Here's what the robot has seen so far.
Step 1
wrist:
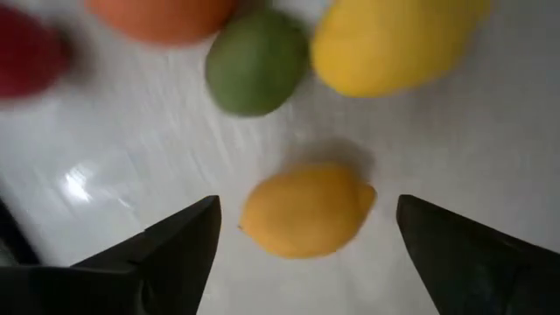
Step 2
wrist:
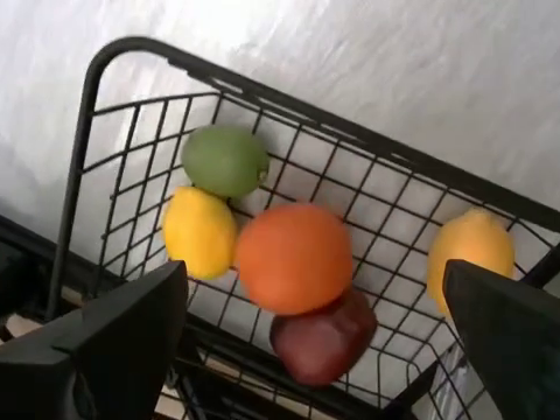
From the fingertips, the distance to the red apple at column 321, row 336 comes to 15.6 cm.
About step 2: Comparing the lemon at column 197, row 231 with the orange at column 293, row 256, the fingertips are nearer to the orange.
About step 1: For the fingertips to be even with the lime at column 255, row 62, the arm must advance 2.8 cm.
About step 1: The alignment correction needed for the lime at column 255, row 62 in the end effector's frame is 2.2 cm to the left and 5.3 cm up.
